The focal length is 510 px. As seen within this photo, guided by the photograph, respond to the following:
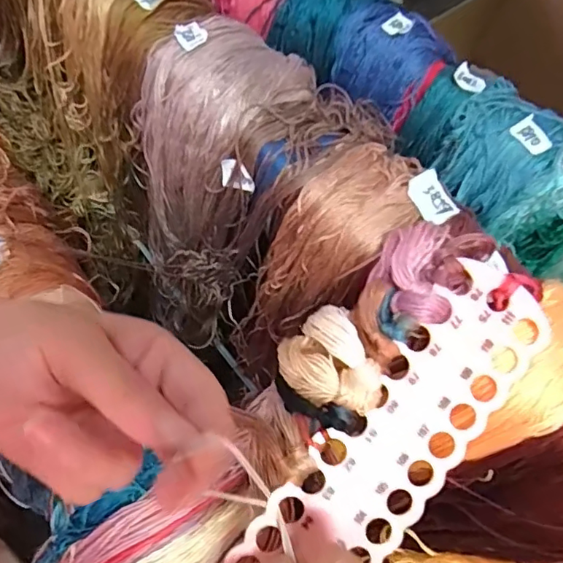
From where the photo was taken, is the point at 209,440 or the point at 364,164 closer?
the point at 209,440

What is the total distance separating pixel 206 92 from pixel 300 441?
200 mm

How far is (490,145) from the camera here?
413 millimetres

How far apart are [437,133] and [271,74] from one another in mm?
187

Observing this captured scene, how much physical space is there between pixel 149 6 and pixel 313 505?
0.300 m

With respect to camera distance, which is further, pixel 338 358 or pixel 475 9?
pixel 475 9

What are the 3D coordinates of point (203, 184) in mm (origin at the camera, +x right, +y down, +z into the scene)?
(-51, -61, 325)

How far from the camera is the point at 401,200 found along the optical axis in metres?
0.274

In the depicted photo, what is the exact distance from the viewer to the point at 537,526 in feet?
0.838

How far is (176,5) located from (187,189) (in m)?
0.112

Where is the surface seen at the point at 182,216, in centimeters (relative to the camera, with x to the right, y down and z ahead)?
(-7.3, -4.6, 36.5)

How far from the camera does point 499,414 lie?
9.63 inches

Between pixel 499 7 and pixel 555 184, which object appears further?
pixel 499 7

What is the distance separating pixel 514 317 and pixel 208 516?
0.546 feet

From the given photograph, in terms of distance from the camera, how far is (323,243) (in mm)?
279

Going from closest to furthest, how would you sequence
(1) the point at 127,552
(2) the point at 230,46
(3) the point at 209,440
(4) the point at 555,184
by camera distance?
(3) the point at 209,440 < (1) the point at 127,552 < (2) the point at 230,46 < (4) the point at 555,184

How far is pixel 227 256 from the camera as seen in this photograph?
0.344 m

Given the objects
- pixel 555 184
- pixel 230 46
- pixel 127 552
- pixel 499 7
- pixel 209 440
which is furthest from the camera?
pixel 499 7

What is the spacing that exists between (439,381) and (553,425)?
5.2cm

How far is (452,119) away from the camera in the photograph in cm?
42.7

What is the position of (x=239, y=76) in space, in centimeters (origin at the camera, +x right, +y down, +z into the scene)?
(-2.6, -11.4, 29.4)

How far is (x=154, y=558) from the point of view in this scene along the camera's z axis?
22.0 cm

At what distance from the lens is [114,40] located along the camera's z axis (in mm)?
326
